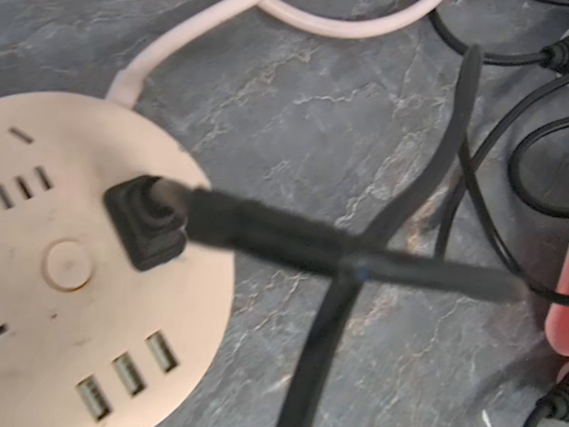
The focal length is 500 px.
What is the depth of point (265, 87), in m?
0.23
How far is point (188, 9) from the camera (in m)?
0.22
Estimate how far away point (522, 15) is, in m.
0.30
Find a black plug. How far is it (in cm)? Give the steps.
Position in the image: (148, 224)
Edge pixels: (129, 180), (167, 260)
Size in pixels = sqrt((167 - 129)**2 + (260 - 180)**2) = 89 px
Real size ~ 2.7 cm
Depth = focal length * real size / size in pixels = 500 * 2.7 / 89 = 15.2 cm
